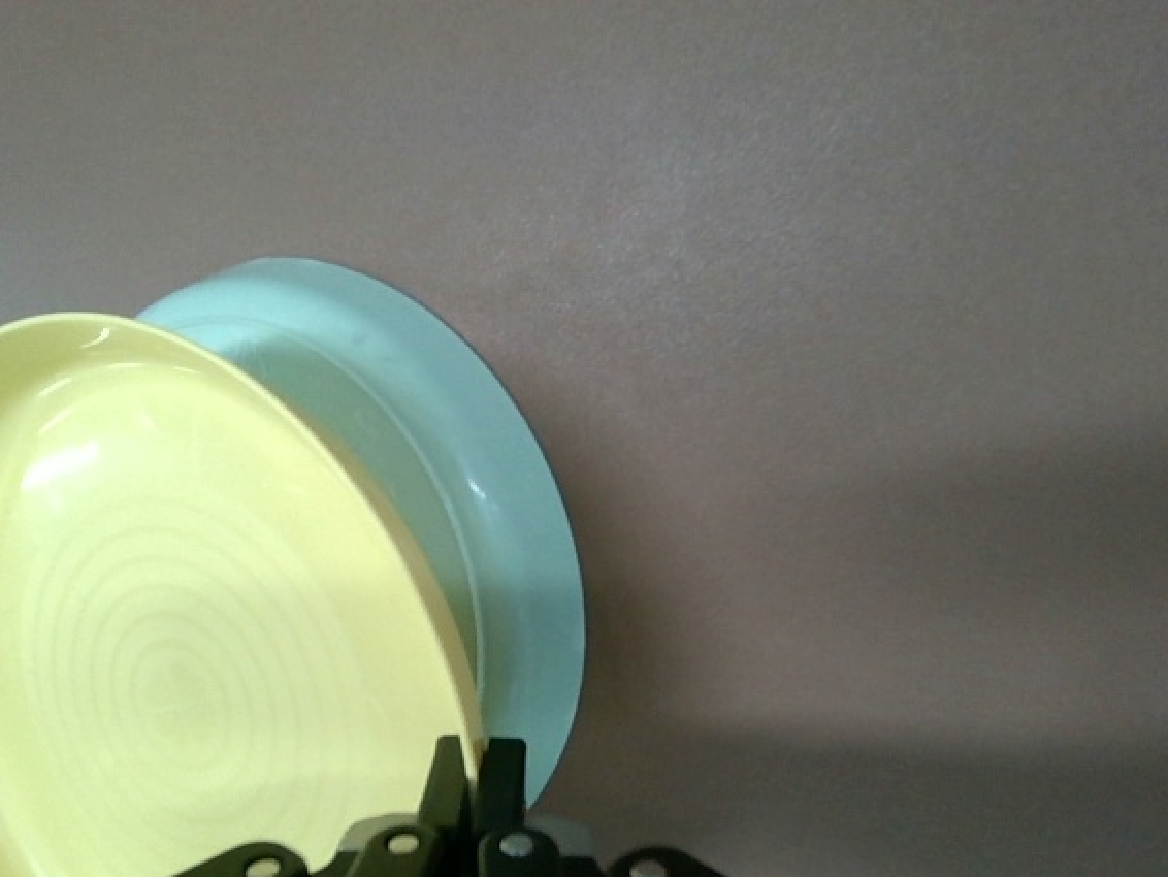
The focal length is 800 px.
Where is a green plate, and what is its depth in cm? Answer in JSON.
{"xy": [473, 496], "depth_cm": 19.4}
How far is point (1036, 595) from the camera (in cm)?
15.2
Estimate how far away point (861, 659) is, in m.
0.17
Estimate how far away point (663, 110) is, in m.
0.17
